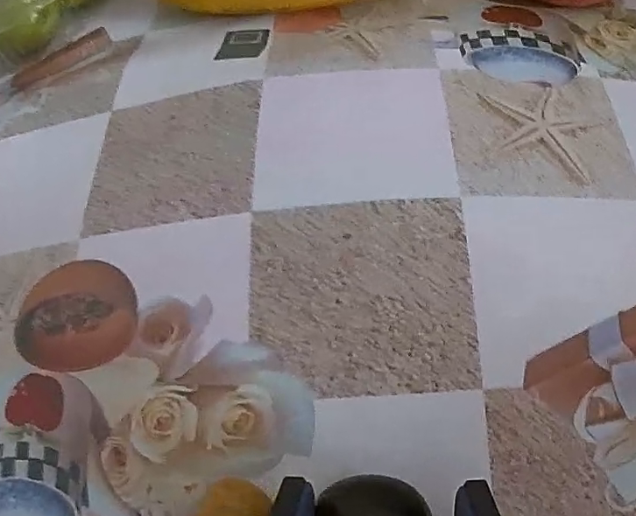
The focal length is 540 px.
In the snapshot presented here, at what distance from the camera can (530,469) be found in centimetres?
12.9

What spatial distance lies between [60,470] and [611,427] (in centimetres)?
16.9

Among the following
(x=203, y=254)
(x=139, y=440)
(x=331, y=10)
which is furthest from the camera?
(x=331, y=10)

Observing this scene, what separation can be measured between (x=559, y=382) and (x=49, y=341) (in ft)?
0.544

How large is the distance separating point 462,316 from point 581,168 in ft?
0.236

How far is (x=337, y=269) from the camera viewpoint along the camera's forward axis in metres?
0.163

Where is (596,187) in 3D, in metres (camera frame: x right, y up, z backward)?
(0.093, 0.027, -0.165)

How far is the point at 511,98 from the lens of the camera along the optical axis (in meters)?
0.188

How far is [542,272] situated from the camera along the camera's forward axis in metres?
0.154

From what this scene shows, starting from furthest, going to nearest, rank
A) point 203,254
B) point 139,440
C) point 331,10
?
point 331,10, point 203,254, point 139,440

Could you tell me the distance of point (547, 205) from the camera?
0.164 m

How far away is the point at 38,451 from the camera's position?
0.153 m

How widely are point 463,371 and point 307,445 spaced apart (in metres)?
0.049

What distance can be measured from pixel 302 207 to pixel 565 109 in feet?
0.344

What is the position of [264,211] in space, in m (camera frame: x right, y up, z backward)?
(-0.018, 0.016, -0.177)

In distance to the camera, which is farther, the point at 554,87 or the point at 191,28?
the point at 191,28

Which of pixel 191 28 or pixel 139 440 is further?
pixel 191 28

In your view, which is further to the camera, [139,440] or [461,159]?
[461,159]

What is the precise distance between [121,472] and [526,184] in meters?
0.158

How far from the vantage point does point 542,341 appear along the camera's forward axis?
0.144m

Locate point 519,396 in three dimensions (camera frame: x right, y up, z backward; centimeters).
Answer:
(5.6, -3.8, -13.8)

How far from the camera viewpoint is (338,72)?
8.01 inches

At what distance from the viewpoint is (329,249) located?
167 mm
